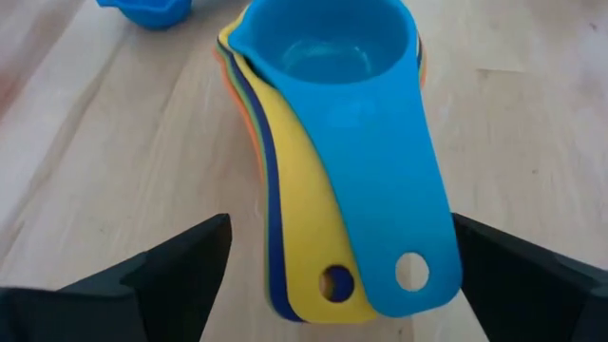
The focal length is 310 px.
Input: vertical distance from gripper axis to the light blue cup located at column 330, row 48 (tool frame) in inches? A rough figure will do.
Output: 2 inches up
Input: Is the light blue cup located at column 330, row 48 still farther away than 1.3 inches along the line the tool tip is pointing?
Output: yep
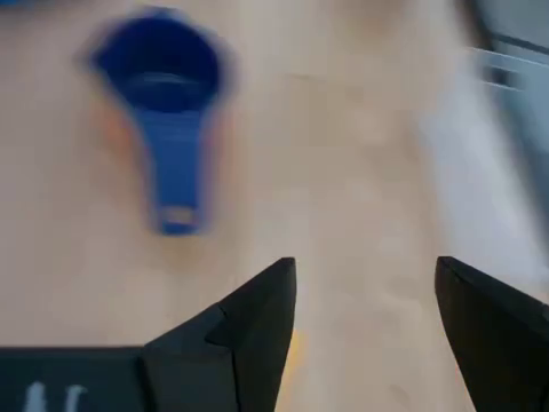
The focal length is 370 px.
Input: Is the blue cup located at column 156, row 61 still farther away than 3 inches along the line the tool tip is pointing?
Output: yep
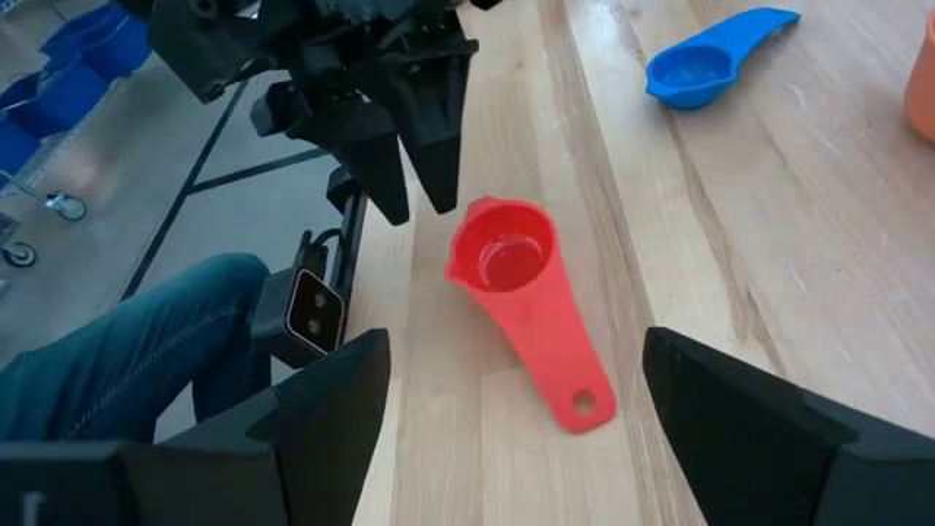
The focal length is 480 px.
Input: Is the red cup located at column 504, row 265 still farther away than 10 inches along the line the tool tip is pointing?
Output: nope
